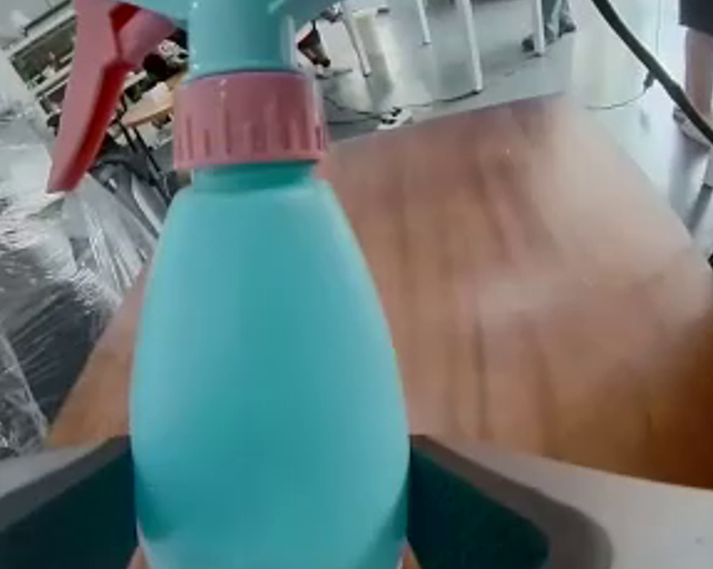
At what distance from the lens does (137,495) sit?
67 millimetres

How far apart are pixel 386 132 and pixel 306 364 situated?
0.513m

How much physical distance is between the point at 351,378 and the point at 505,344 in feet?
0.740

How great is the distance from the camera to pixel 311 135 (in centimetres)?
6.4

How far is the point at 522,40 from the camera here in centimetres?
239.8

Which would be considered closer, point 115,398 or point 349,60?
point 115,398

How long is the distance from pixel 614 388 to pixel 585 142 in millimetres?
284

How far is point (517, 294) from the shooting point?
11.32 inches

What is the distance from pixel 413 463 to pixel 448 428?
0.555 feet

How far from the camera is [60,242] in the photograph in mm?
448

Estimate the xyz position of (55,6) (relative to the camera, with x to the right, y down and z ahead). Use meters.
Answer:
(-2.794, -2.744, 2.335)

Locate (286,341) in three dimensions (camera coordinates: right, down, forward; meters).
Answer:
(-0.011, 0.009, 0.060)

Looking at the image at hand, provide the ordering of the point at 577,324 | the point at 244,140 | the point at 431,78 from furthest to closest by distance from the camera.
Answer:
the point at 431,78 → the point at 577,324 → the point at 244,140

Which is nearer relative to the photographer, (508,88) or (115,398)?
(115,398)

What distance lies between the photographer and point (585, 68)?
1.988 meters

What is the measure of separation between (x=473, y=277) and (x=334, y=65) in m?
3.571

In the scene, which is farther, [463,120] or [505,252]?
[463,120]

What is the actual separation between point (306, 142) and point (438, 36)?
12.353 feet

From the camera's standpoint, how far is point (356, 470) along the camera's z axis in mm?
65

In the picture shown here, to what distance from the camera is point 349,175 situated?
0.468 metres

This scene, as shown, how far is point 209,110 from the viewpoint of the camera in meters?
0.056

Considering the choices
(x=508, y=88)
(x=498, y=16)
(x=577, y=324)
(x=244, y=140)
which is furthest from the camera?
(x=498, y=16)

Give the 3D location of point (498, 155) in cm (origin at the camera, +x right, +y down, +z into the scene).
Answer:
(16.2, -14.1, 40.9)
